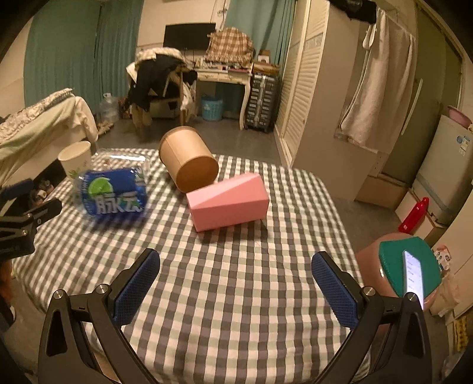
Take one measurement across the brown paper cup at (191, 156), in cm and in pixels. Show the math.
True size ≈ 7.0 cm
Edges: (167, 171), (207, 147)
Size in pixels = √((207 - 167)² + (171 - 147)²) = 47 px
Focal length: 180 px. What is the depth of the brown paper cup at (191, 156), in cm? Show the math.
Depth = focal length · true size / size in pixels = 180 · 7.0 / 47 = 26.8 cm
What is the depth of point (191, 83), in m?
1.520
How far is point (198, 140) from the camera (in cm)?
27.8
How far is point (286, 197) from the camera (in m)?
0.313
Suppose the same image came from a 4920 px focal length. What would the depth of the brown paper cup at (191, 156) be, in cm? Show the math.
Depth = focal length · true size / size in pixels = 4920 · 7.0 / 47 = 732.8 cm
